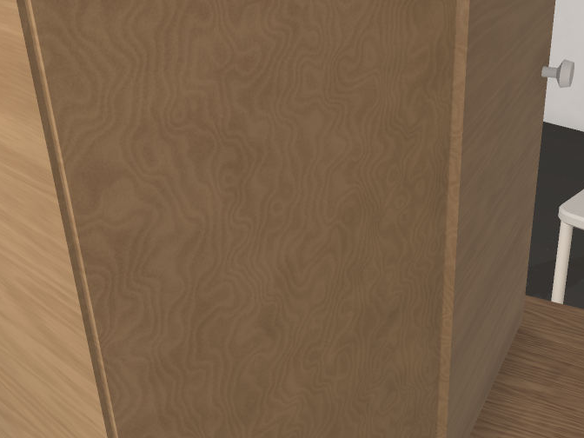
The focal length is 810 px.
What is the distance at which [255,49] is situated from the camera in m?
0.42

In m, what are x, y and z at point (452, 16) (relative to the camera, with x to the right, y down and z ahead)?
(0.106, -0.134, 0.530)

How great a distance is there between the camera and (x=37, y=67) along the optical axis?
0.34 m

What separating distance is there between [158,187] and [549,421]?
57.2 cm

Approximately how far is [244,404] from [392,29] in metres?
0.25

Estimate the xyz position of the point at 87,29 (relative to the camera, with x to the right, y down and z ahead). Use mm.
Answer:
(-87, -81, 345)

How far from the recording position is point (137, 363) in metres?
0.42

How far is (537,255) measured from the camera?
2.52 m

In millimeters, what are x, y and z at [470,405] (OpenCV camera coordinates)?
(172, 180, 774)

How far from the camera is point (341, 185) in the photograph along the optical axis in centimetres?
50.1

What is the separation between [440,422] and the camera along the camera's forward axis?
0.70 metres

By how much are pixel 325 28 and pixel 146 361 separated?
0.676 feet

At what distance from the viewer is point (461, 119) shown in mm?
564

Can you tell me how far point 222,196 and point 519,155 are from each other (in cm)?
42.2

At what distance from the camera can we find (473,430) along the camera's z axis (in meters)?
0.81

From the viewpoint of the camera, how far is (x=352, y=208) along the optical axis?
51.7 centimetres
